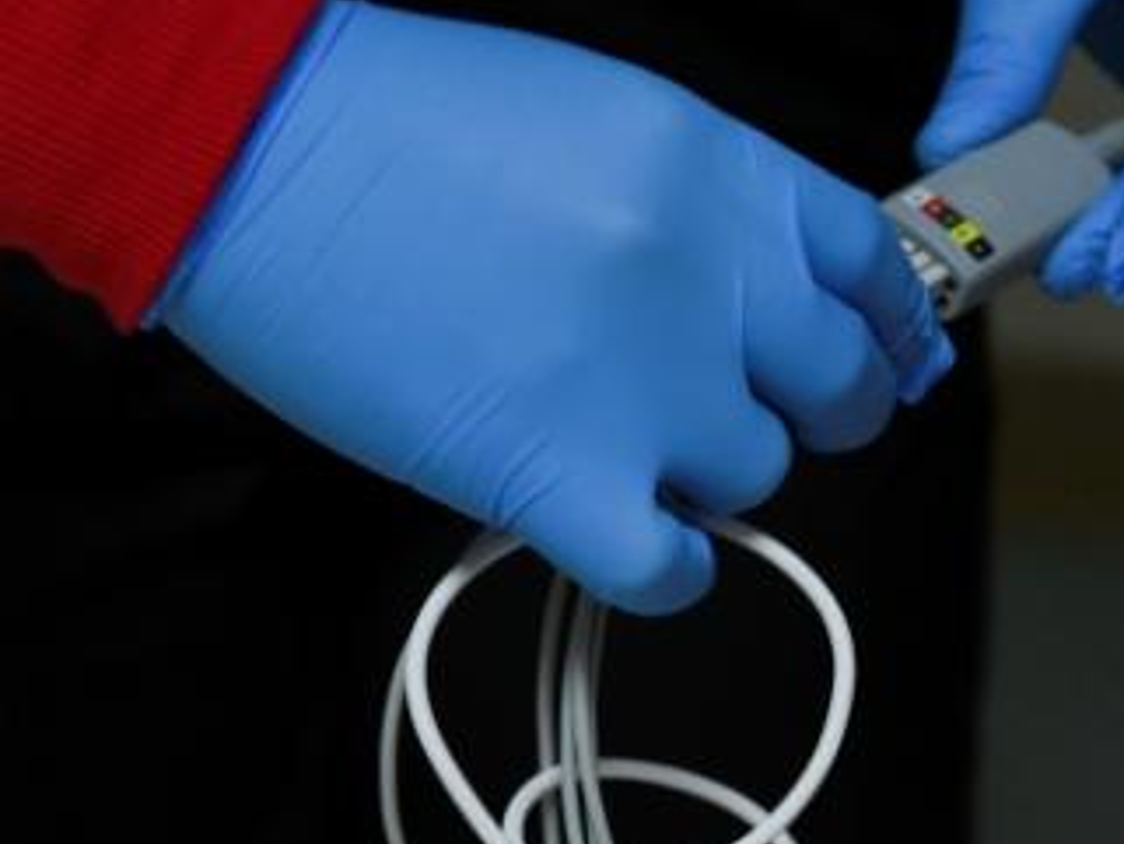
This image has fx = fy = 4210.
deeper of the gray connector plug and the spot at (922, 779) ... spot at (922, 779)
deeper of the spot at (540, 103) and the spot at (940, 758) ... spot at (940, 758)
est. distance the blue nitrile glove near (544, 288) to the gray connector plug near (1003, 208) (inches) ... 3.9
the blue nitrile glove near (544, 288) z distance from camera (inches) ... 31.9
